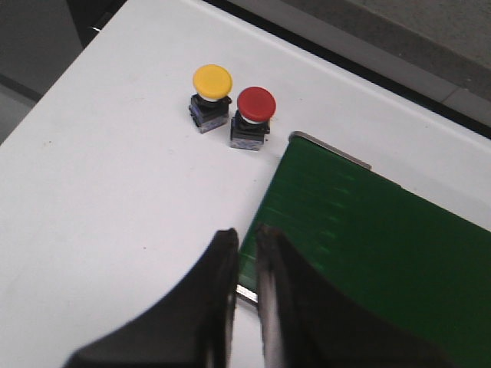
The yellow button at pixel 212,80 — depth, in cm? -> 36.3
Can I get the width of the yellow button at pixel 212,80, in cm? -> 3.7
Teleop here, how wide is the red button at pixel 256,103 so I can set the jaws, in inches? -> 1.4
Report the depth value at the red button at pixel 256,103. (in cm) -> 36.0
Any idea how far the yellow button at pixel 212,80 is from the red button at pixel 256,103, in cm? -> 4.8
